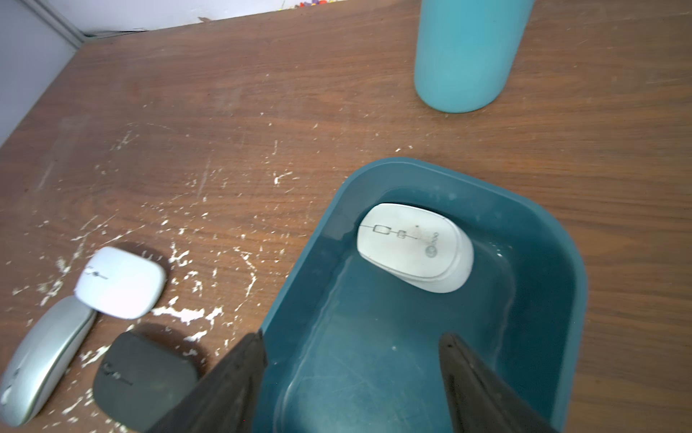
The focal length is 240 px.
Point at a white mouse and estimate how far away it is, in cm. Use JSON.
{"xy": [412, 242], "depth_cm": 19.6}
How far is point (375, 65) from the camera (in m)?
0.331
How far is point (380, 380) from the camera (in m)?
0.190
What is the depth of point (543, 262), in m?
0.164
